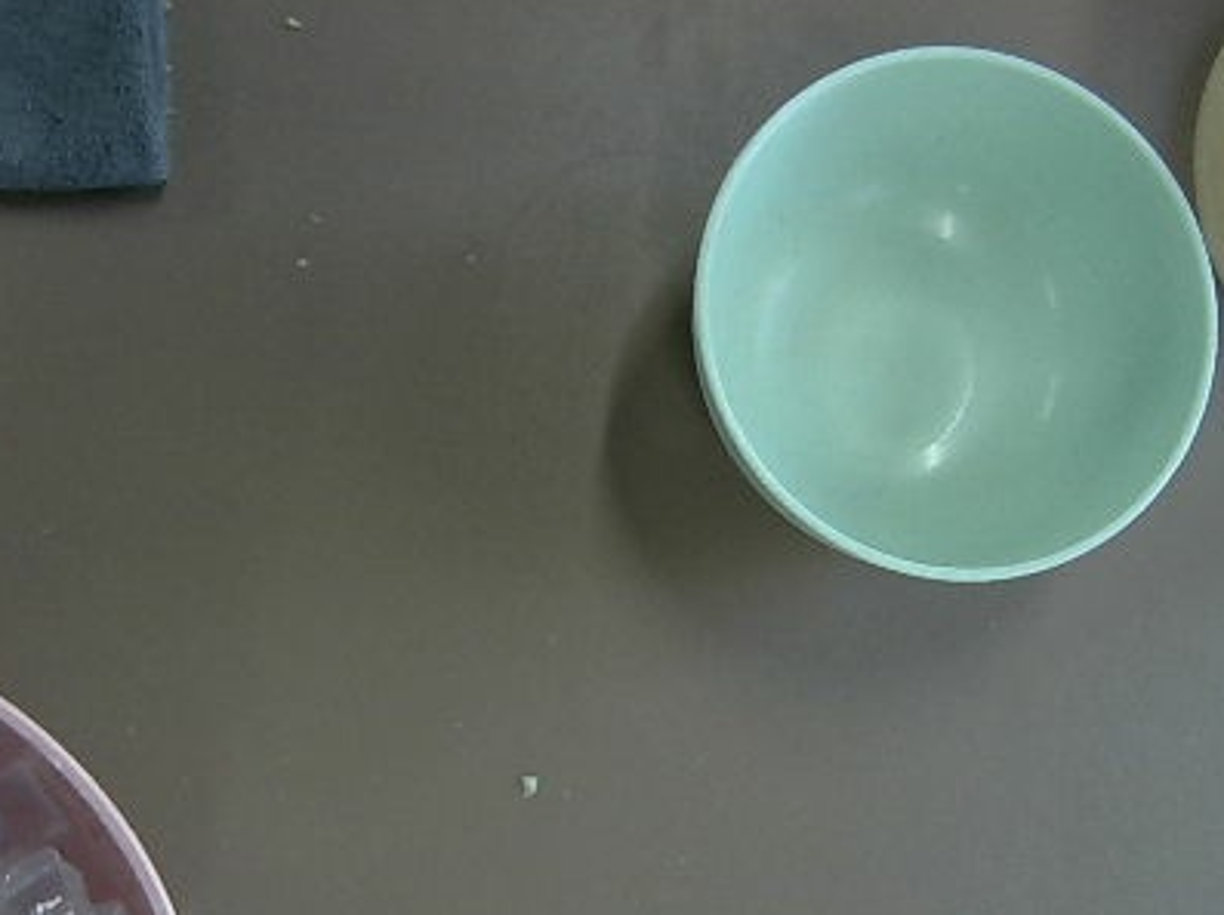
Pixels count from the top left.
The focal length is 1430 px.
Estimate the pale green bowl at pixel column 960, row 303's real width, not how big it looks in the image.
Around 134 millimetres across.

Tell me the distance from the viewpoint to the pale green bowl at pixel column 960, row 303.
The depth is 398 millimetres.

